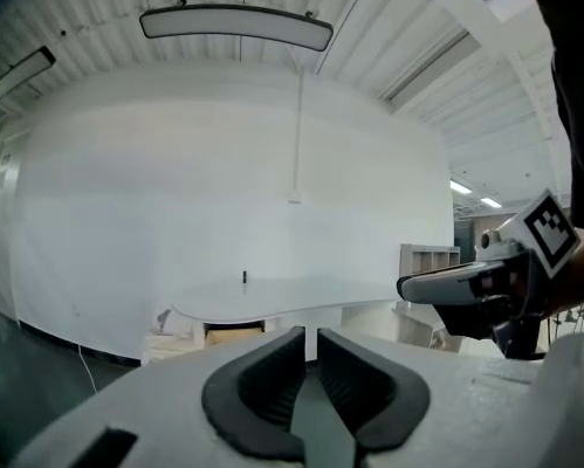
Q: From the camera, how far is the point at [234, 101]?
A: about 1.15 m
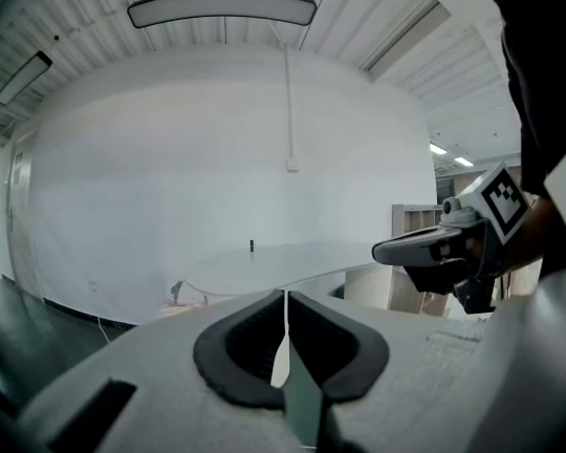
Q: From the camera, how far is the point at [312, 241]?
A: about 1.18 m
